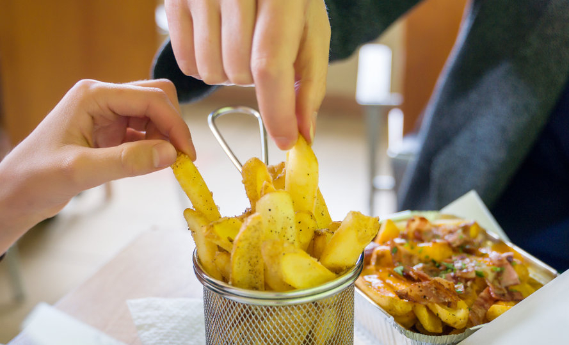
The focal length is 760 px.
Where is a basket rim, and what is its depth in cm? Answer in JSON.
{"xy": [278, 295], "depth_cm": 39.6}
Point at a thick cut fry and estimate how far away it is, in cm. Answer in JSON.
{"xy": [301, 175], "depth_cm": 43.3}
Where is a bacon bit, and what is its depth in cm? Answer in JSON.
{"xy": [431, 292], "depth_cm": 48.6}
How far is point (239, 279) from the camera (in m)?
0.410
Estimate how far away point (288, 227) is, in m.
0.412
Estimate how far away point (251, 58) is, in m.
0.398
